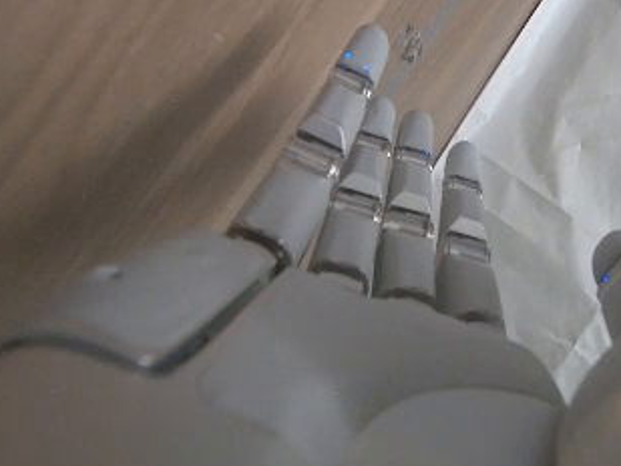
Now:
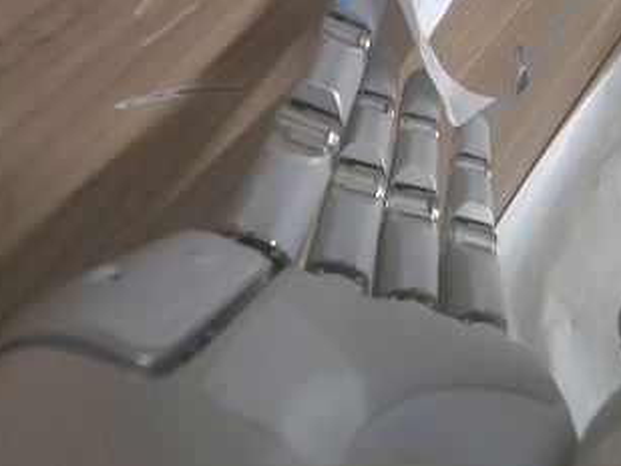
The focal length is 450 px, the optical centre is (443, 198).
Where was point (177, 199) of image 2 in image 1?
out of view
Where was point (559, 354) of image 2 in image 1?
[567, 174]
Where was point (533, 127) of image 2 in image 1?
out of view
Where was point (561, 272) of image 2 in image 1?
[575, 95]
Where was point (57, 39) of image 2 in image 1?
out of view
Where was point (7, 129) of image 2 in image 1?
out of view
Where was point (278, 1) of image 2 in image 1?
out of view
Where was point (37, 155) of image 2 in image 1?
out of view
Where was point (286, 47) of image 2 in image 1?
out of view
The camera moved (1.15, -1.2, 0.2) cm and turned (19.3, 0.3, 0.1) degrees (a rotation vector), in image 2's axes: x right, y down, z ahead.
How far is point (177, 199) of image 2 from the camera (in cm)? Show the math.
Same point in image 1: out of view, so can't triangulate
Depth by eye ≈ 14.7 cm
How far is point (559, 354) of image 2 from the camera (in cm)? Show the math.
Same point in image 1: (567, 174)
Lens distortion: small, but non-square pixels can throw off triangulation
Depth by eye ≈ 49.0 cm
